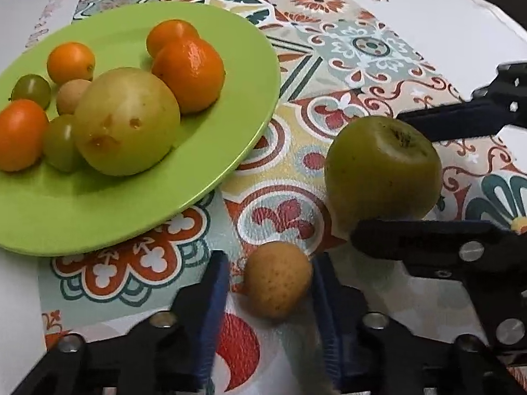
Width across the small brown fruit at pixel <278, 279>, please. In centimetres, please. Roughly 2.4 cm.
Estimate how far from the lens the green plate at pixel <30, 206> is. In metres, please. Around 0.123 m.
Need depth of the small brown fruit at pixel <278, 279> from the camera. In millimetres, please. Its depth is about 105 mm.
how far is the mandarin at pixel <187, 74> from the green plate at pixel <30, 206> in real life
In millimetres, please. Straight line: 102 mm.
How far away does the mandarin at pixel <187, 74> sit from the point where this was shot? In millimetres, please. Somewhere near 146 mm.
